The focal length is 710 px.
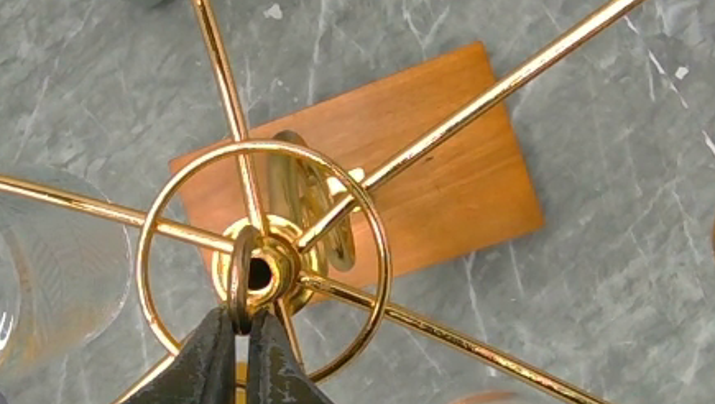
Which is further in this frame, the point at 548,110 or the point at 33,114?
the point at 33,114

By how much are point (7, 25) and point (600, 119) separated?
0.421m

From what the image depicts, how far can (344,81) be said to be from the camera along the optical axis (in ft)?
1.581

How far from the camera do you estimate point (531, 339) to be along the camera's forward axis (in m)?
0.463

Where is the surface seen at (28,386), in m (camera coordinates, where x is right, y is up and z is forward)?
(-0.245, -0.138, 0.497)

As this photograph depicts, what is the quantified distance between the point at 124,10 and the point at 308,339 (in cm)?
26.7

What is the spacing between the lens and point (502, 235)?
449 mm

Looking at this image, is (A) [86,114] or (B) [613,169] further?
(A) [86,114]

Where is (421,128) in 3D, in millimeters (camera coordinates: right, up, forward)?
(38, 44, 448)

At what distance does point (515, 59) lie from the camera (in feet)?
1.546

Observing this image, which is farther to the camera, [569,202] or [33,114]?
[33,114]

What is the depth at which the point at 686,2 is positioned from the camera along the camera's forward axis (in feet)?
1.516

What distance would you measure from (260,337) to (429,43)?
0.383 metres

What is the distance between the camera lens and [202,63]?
1.616ft

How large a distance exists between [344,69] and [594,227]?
18.9 cm

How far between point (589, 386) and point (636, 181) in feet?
0.431

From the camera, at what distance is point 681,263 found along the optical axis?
45.6 cm

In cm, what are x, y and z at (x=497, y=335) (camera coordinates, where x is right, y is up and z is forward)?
(8.8, -8.7, 46.6)

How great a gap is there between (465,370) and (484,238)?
88 millimetres

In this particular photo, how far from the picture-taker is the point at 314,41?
485 millimetres

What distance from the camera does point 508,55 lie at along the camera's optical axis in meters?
0.472
